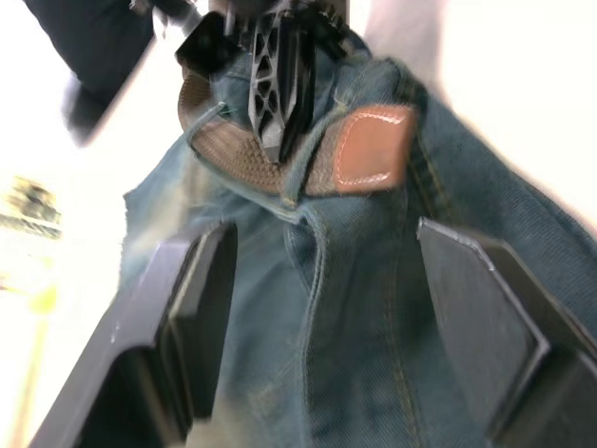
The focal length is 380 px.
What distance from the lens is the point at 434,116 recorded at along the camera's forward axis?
0.183 meters

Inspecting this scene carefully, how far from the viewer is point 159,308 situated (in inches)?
2.43

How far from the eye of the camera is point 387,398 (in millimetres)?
138

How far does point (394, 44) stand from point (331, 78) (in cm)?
8.6

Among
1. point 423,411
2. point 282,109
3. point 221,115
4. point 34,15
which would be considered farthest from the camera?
point 34,15

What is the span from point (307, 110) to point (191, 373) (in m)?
0.150

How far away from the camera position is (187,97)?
0.281 m

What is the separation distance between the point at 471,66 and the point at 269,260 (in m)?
0.163

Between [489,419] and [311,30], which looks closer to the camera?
[489,419]

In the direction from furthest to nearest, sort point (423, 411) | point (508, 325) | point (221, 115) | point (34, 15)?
point (34, 15), point (221, 115), point (423, 411), point (508, 325)

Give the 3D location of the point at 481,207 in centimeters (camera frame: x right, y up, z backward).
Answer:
(7.6, 0.7, -15.5)

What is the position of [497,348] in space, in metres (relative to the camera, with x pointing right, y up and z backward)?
(0.037, -0.023, -0.068)

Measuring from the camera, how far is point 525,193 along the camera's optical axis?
0.481 ft

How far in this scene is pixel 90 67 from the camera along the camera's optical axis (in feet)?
2.764

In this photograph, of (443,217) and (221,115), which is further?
(221,115)

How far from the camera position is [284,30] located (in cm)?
18.6

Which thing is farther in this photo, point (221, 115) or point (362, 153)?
point (221, 115)

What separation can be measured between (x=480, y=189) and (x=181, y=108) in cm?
22.7

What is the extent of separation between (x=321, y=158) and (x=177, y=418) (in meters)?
0.115

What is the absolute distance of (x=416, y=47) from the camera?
0.814ft

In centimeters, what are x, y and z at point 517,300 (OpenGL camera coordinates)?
(3.8, -1.3, -6.4)

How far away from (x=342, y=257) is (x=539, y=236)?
0.073 m

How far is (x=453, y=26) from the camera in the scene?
0.781 feet
